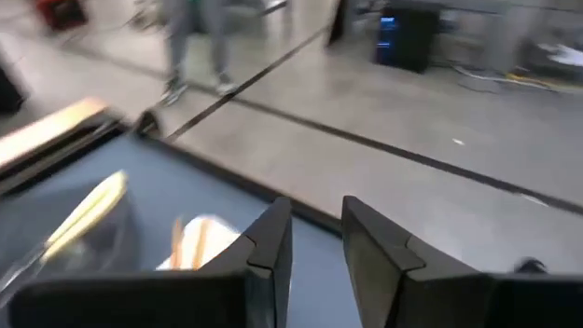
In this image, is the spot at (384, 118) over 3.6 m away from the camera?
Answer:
no
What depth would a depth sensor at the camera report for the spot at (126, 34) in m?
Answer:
3.27
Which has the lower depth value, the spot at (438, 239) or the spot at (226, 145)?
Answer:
spot at (438, 239)
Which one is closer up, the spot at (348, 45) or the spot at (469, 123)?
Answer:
spot at (469, 123)
